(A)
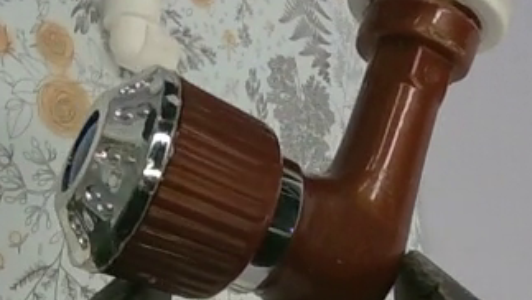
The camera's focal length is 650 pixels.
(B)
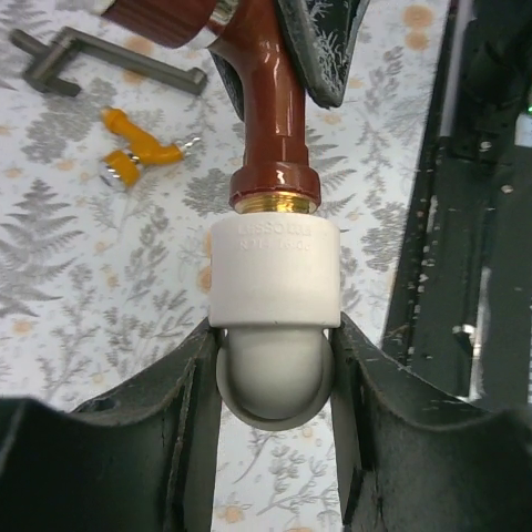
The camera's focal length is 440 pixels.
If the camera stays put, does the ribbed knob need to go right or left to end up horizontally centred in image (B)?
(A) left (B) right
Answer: (B)
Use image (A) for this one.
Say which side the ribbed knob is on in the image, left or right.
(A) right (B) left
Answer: (B)
